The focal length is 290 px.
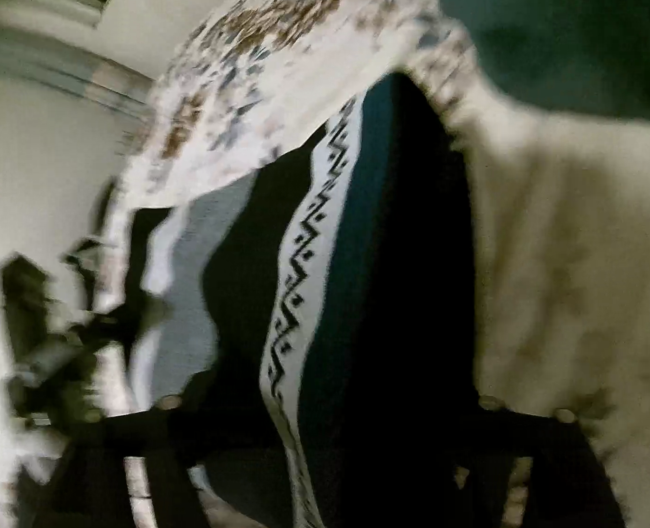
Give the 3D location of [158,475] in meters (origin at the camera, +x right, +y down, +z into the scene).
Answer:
(-0.038, 0.047, 0.043)

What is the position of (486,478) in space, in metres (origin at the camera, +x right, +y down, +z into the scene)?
(0.035, 0.047, 0.042)

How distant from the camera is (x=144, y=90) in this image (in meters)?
1.244

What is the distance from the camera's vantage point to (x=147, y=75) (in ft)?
3.969

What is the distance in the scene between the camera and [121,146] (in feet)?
4.963

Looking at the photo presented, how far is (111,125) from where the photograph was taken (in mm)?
1413

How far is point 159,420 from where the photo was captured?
0.061 m

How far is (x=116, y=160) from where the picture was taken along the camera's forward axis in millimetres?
1500

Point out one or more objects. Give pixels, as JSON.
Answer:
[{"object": "bedspread", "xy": [283, 48]}, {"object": "pale wall", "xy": [28, 187]}]

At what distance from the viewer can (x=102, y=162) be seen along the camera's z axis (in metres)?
1.416

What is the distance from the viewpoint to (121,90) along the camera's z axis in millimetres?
1126
